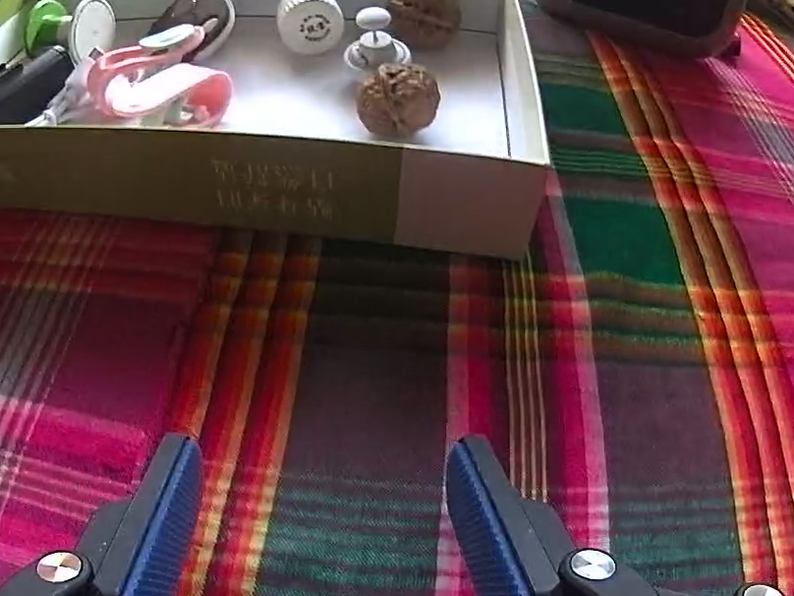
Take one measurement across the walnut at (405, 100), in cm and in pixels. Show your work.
Physical span ≈ 2.7 cm
Edges: (357, 100), (439, 100)
Span in pixels = 439 - 357 = 82 px
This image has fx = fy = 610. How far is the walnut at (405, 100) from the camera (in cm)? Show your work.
Distance from the camera = focal length × physical span / span in pixels = 610 × 2.7 / 82 = 20.1 cm
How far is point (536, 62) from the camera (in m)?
0.242
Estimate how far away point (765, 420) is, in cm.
12.9
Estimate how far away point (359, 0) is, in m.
0.250
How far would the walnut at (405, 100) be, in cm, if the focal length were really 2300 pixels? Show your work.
Distance from the camera = focal length × physical span / span in pixels = 2300 × 2.7 / 82 = 75.7 cm
